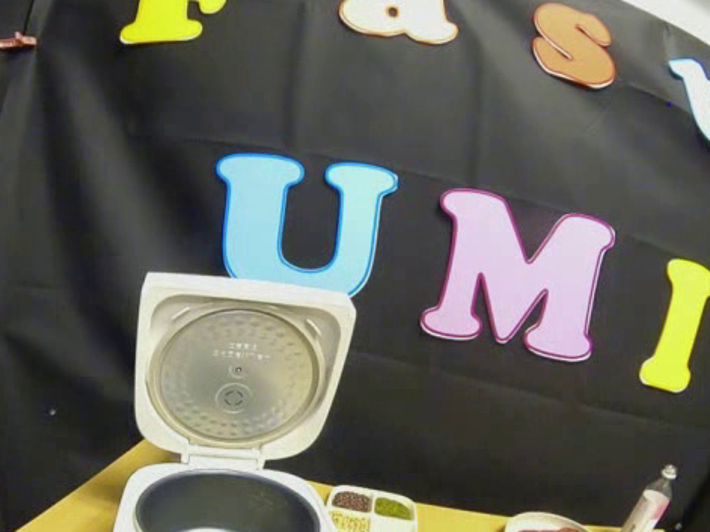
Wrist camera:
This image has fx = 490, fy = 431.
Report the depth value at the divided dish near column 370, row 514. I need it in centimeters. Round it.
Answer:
About 72 cm
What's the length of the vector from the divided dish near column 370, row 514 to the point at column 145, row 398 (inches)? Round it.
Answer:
About 19 in
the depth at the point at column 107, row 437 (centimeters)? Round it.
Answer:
About 87 cm
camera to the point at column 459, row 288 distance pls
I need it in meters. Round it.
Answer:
About 0.88 m
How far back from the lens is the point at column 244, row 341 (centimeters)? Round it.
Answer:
About 50 cm
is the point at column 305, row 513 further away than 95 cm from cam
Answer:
No
